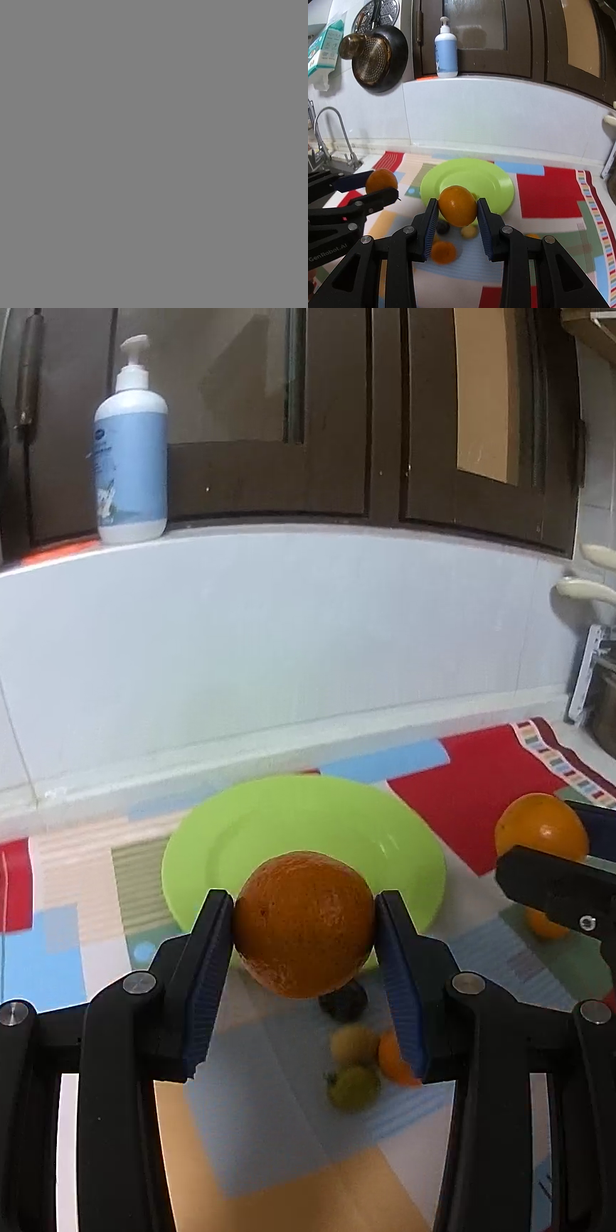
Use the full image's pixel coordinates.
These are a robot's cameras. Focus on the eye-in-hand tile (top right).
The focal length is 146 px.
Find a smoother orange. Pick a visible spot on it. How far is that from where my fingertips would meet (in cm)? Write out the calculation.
Where the fingertips would meet: at (458, 203), depth ≈ 12.9 cm
Smoother orange: at (457, 206), depth ≈ 10.8 cm
Forward = object depth − fingertip depth = 10.8 − 12.9 = -2.1 cm
Right of the fingertips ≈ -0.1 cm
Down from the fingertips ≈ -0.4 cm
Total distance = √(forward² + right² + down²) = √((-2.1)² + (-0.1)² + (-0.4)²) = 2.1 cm
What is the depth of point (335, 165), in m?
0.487
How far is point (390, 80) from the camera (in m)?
0.332
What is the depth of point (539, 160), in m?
0.389
